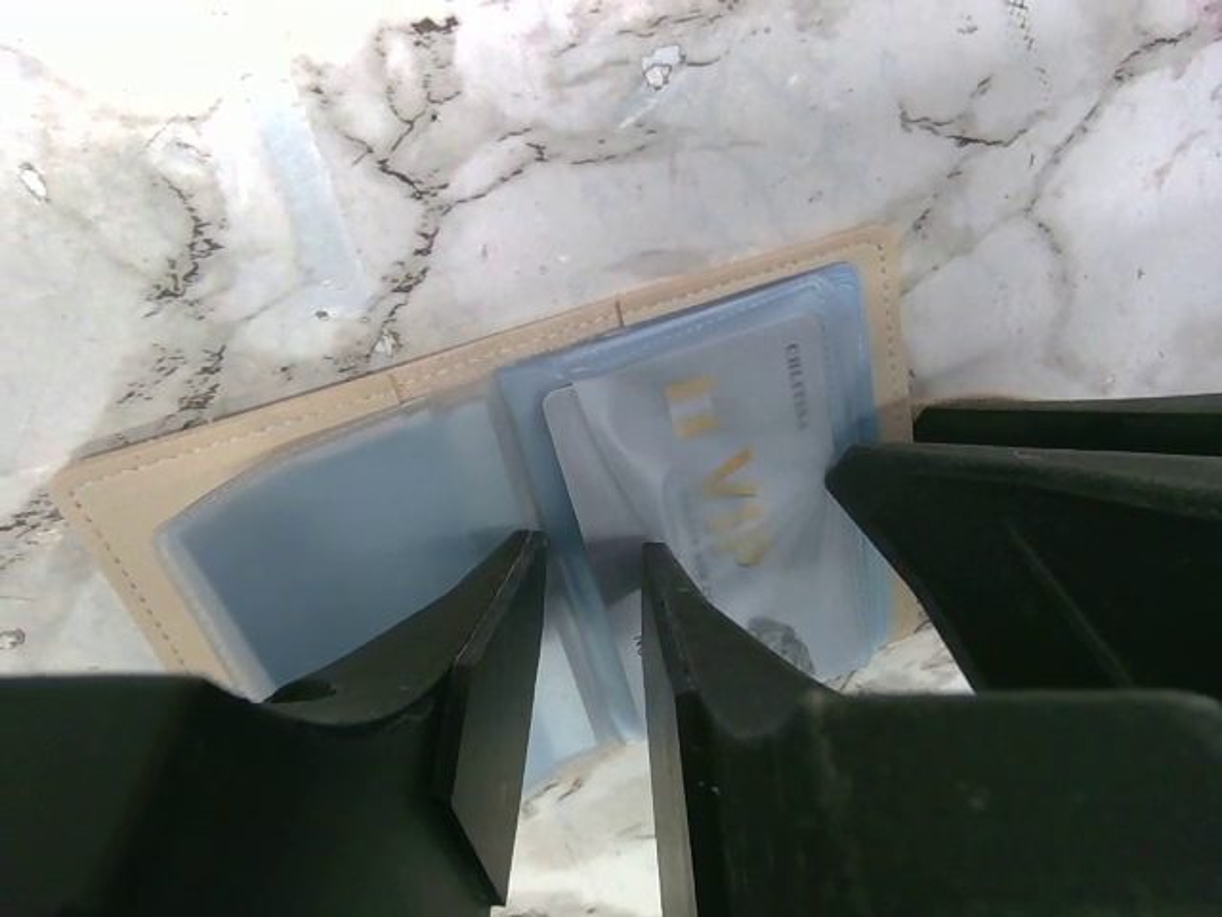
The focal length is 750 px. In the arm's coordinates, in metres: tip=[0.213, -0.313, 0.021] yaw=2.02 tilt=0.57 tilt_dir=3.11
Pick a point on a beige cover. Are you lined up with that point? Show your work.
Beige cover: pixel (117, 497)
Going straight down, the gripper lands at: (583, 561)
Gap right in the picture ≈ -0.081 m
Gap up in the picture ≈ 0.021 m
Picture right, in the arm's axes = (cos(yaw), sin(yaw)) = (cos(2.02), sin(2.02)) = (-0.434, 0.901)
Picture up, in the arm's axes = (-sin(yaw), cos(yaw)) = (-0.901, -0.434)
Move = gap right * picture right + gap up * picture up = -0.081 * (-0.434, 0.901) + 0.021 * (-0.901, -0.434) = (0.016, -0.082) m
Target = tip + move = (0.213, -0.313) + (0.016, -0.082) = (0.229, -0.395) m
Length of the move = sqrt(0.016^2 + (-0.082)^2) = 0.084 m
Lined up (within 0.02 m)? 0.084 >= 0.02, so no
